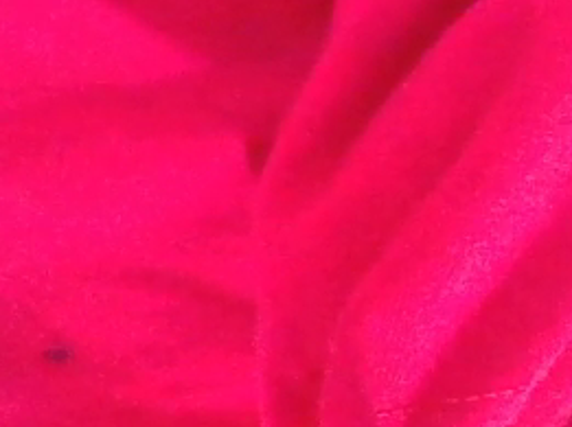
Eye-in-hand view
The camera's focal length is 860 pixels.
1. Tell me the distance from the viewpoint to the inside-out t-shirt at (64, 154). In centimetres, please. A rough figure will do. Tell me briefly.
13 cm.
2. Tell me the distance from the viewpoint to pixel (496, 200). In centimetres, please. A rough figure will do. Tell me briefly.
11 cm.
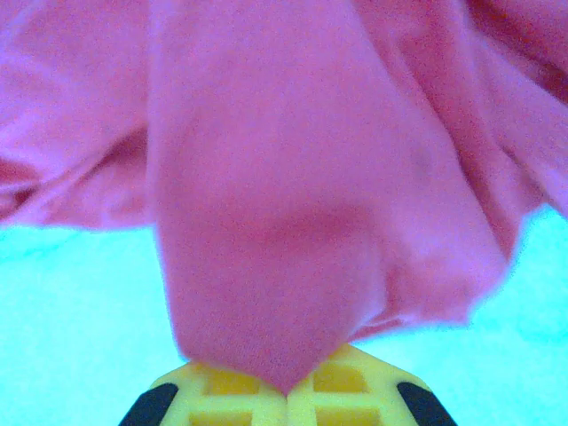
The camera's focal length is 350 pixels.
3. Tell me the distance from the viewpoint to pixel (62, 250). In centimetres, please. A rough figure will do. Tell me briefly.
23 cm.
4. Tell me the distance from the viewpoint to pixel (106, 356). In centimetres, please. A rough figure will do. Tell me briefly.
24 cm.
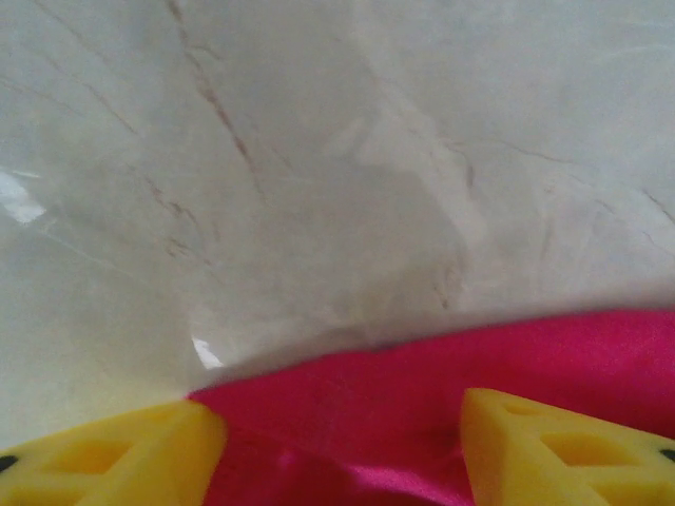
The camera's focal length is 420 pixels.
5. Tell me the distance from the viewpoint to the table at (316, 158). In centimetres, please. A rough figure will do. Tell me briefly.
7 cm.
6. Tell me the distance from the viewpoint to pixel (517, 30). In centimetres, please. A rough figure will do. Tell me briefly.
7 cm.
